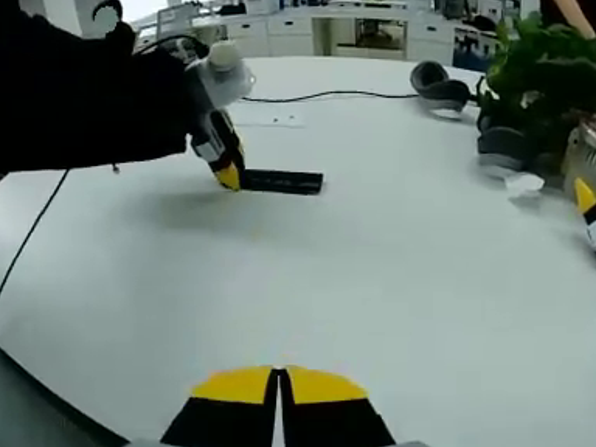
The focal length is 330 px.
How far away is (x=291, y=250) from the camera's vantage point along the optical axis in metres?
0.38

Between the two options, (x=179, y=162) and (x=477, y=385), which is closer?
(x=477, y=385)

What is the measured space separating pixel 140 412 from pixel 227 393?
22.3 centimetres

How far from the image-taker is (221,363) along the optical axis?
27.0 centimetres

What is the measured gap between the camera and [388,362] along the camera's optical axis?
0.27 metres

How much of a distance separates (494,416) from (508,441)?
0.097 feet

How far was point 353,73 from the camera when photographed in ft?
2.99

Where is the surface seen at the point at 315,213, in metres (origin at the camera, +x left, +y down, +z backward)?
(-0.023, -0.013, -0.426)

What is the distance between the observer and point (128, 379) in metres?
0.25

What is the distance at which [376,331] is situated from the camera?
0.958 feet

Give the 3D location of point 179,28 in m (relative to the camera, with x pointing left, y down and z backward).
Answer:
(0.958, -1.612, -2.224)

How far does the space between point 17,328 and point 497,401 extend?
21.04 inches

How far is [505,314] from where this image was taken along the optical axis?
29.1 centimetres

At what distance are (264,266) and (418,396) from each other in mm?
211

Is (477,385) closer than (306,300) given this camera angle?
Yes

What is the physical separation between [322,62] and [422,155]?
669mm

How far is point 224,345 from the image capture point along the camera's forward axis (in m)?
0.28

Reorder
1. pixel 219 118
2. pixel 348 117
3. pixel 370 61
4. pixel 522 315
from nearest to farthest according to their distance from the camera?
pixel 522 315, pixel 219 118, pixel 348 117, pixel 370 61

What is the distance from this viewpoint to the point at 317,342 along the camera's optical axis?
11.27 inches

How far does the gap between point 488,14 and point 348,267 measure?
3.54 m

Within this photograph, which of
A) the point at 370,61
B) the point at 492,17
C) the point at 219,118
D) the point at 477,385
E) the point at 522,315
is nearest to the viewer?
the point at 477,385

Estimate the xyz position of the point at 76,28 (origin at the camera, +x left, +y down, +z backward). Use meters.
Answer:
(2.303, -2.070, -2.405)

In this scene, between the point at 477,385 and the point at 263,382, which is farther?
the point at 477,385
